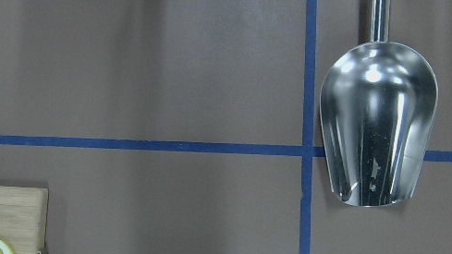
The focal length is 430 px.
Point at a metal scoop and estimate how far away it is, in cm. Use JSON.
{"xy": [378, 99], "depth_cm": 36.1}
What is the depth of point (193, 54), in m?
0.439
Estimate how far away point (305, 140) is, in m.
0.414
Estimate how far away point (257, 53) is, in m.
0.429
